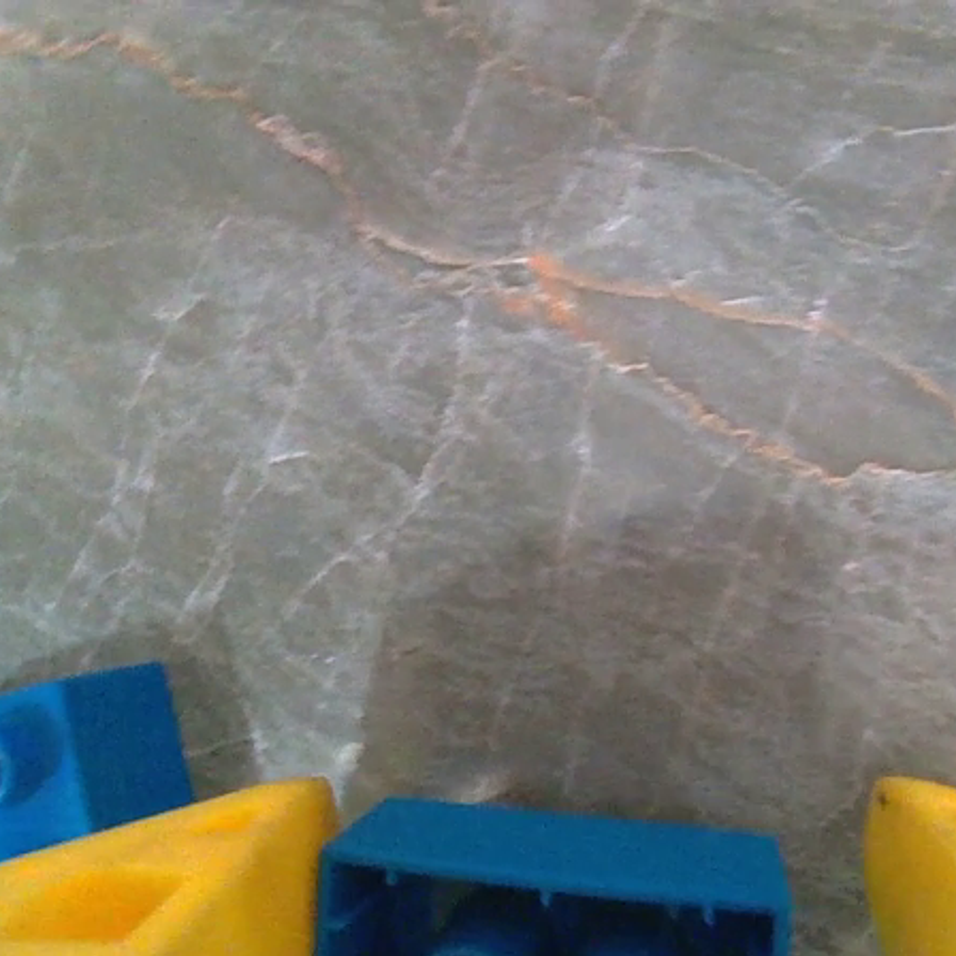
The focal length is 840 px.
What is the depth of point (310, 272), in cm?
11.5
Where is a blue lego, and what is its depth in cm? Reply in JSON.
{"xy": [602, 922], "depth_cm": 8.1}
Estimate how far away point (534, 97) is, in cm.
11.2
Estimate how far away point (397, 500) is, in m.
0.111
